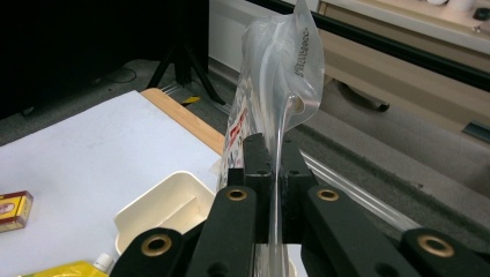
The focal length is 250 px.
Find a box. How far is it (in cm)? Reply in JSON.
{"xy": [15, 202], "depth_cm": 41.2}
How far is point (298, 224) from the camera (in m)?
0.079
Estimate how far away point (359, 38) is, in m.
0.854
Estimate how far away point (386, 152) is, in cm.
143.2
